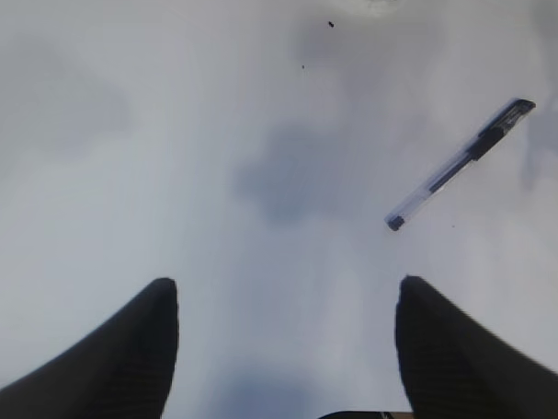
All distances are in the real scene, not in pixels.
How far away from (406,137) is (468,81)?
0.222 feet

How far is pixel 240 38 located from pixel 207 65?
29 millimetres

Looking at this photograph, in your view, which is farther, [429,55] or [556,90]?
[556,90]

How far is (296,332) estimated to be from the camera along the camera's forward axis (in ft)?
1.003

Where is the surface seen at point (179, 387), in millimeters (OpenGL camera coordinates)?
(-61, -109, -285)

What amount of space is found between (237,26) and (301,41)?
4.3cm

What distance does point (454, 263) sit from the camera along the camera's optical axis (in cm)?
33.9

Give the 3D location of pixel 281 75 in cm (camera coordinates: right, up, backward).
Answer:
(0.2, 8.8, -29.7)

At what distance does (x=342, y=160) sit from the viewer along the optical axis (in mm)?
311

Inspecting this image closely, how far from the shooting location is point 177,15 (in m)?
0.277

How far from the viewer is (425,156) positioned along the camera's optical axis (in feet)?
1.078

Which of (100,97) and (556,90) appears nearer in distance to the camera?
(100,97)

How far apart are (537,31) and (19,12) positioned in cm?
36.5

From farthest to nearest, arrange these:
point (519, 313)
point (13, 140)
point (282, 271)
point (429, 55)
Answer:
point (519, 313), point (429, 55), point (282, 271), point (13, 140)

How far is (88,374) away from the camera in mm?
77

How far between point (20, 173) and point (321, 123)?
0.185 m

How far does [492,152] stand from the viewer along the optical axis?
34.5cm

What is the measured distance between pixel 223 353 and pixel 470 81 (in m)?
0.262

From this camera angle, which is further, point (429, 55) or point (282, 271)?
point (429, 55)

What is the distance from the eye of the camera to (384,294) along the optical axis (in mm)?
323

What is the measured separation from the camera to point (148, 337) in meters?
0.097

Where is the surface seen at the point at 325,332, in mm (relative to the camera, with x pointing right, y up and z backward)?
(32, -83, -312)

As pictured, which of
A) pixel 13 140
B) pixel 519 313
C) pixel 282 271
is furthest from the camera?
pixel 519 313
